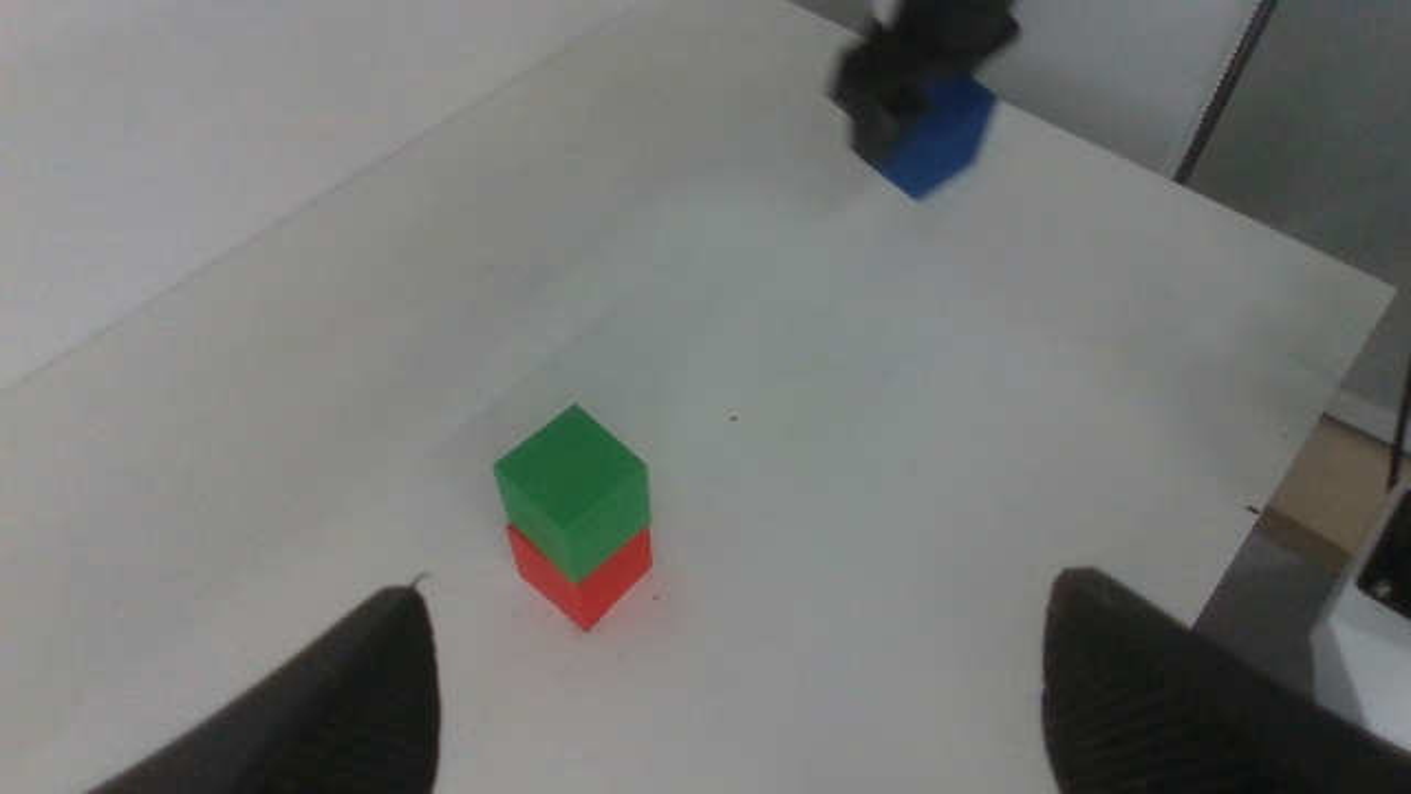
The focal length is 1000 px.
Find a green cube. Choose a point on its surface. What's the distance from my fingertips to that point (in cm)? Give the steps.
Where the fingertips would meet: at (747, 642), depth ≈ 11.9 cm
Green cube: at (569, 477), depth ≈ 44.5 cm
Ahead = object depth − fingertip depth = 44.5 − 11.9 = 32.6 cm
Right of the fingertips ≈ -6.9 cm
Down from the fingertips ≈ 0.5 cm
Straight-line distance = √(ahead² + right² + down²) = √(32.6² + (-6.9)² + 0.5²) = 33.3 cm
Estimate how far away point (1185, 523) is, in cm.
54.0
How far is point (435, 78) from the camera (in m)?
0.724
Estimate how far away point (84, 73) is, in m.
0.541
